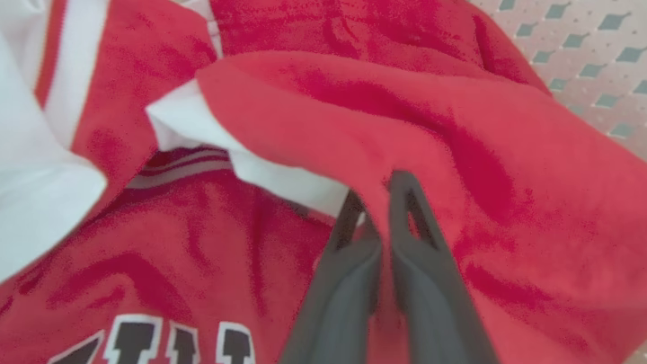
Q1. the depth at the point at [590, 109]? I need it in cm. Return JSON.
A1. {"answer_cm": 12.6}

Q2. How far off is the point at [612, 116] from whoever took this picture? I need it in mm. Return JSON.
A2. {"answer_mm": 122}

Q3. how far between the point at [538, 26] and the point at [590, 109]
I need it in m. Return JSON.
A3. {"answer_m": 0.031}

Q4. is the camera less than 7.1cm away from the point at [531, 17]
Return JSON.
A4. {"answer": false}

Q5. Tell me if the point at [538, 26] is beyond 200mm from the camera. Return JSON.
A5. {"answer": false}

